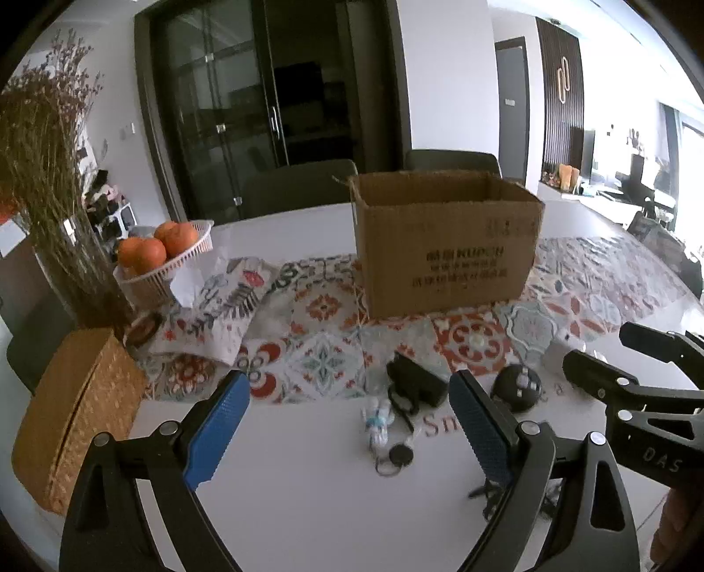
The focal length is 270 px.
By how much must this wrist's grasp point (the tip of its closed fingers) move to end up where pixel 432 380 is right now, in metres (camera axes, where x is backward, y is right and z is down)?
(-0.107, 0.078, 0.041)

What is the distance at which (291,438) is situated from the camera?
233mm

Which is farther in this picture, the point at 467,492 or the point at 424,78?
the point at 424,78

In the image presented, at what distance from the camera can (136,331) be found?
339 millimetres

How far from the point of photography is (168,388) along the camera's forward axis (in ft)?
0.93

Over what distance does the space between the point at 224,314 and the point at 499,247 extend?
34.6 centimetres

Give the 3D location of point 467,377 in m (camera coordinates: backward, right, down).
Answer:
(-0.098, 0.047, 0.031)

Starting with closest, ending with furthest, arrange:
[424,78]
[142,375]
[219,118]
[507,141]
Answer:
[142,375], [424,78], [219,118], [507,141]

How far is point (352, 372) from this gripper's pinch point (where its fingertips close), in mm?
166

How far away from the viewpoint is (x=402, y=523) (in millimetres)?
158

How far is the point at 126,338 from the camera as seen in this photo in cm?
33.1

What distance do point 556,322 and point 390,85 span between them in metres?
1.57

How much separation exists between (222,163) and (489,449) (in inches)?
71.42

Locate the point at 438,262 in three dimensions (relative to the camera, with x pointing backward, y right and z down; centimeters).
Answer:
(-29.3, 10.1, -4.1)

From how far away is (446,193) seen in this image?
14.96 inches

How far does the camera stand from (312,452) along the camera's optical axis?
22.0cm

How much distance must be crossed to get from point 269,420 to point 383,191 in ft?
1.11

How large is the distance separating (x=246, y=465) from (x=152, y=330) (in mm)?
271

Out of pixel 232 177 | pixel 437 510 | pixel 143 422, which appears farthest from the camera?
pixel 232 177

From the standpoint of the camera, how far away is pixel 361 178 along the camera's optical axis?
0.36 m

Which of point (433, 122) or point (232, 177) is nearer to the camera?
point (433, 122)

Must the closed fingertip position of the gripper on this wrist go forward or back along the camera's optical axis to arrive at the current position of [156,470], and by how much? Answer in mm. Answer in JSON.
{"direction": "back", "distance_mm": 82}

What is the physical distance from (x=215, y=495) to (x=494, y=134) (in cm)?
192.2

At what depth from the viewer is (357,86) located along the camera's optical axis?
4.169 ft

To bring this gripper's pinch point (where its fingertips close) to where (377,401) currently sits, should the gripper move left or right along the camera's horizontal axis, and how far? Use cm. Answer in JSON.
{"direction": "right", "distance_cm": 2.8}

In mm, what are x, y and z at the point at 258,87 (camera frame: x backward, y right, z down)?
(-1133, -520, -1214)

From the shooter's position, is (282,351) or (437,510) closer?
(437,510)
